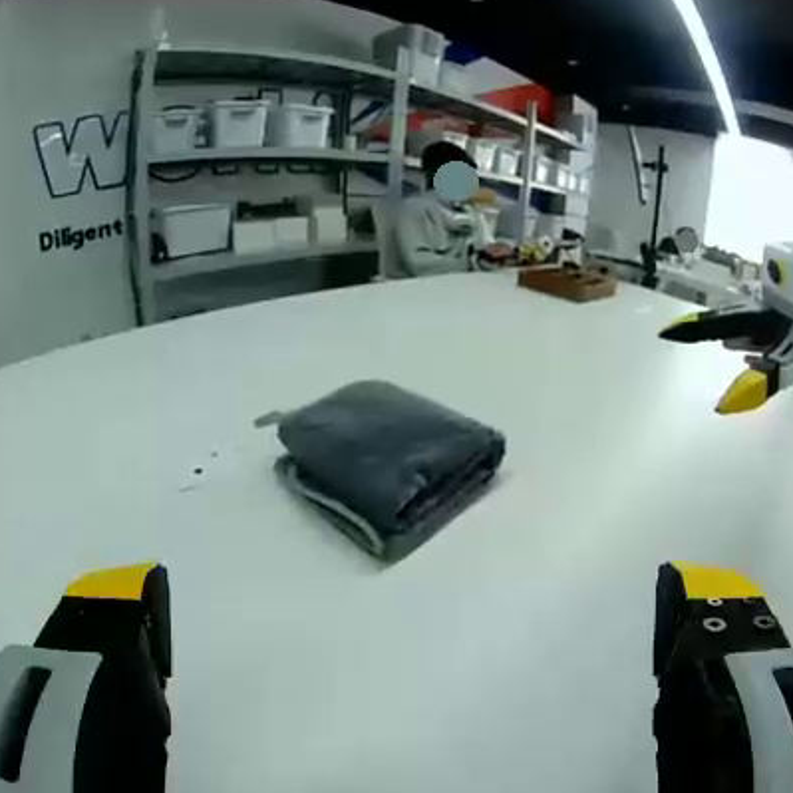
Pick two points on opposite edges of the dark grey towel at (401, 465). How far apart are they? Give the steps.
Physical span ≈ 17.6 cm
Endpoints: (321, 399), (458, 512)
Span in the image = √((458 - 321)² + (512 - 399)²) = 178 px
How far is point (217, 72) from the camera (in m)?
1.733
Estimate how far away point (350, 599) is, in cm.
29.0
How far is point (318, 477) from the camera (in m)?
0.363
